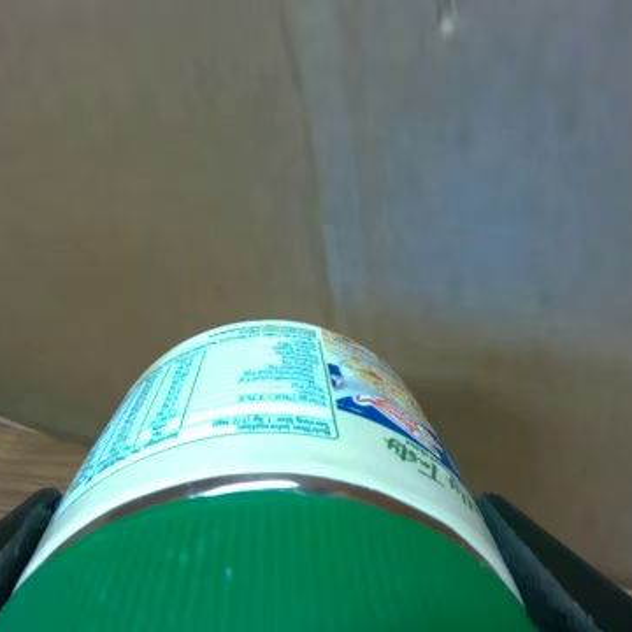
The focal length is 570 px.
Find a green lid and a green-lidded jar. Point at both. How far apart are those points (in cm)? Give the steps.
Green lid: pixel (250, 560), depth ≈ 6.0 cm
Green-lidded jar: pixel (265, 511), depth ≈ 6.5 cm
Difference in the image plane ≈ 0.4 cm
Depth difference = 6.5 - 6.0 = 0.5 cm
Distance = √(difference in the image plane² + depth difference²) = √(0.4² + 0.5²) = 0.6 cm
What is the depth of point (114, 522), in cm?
6.8
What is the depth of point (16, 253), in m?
0.315
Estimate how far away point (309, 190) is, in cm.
20.1
